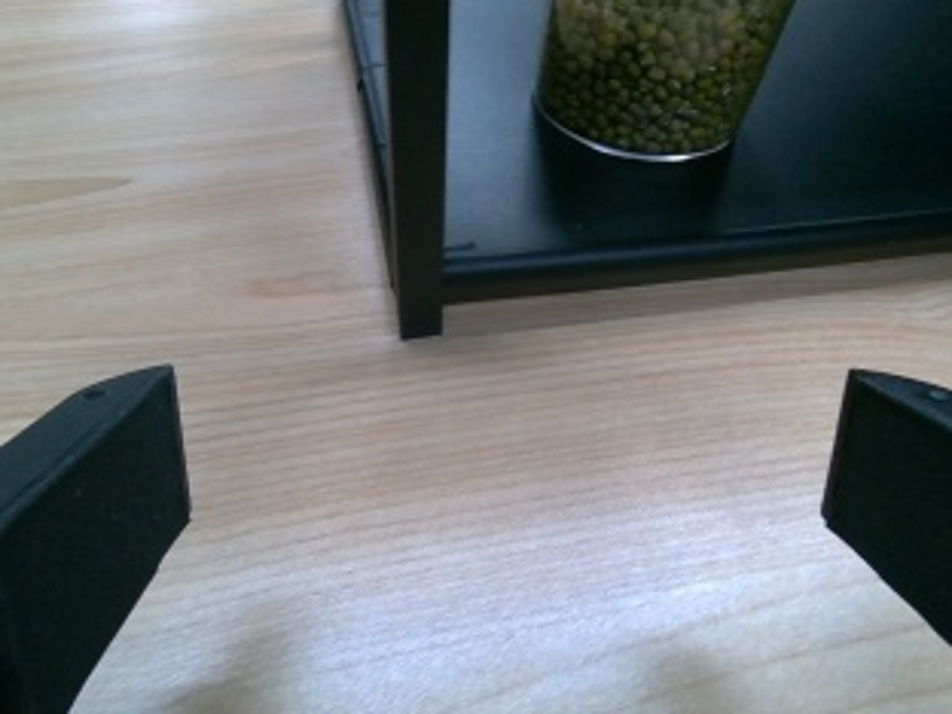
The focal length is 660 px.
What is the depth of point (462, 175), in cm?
17.8
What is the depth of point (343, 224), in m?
0.182
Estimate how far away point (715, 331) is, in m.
0.158
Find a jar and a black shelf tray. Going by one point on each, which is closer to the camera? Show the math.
Jar: at (654, 53), depth: about 16.7 cm
Black shelf tray: at (910, 147), depth: about 19.3 cm
Depths: 16.7 < 19.3
Answer: jar
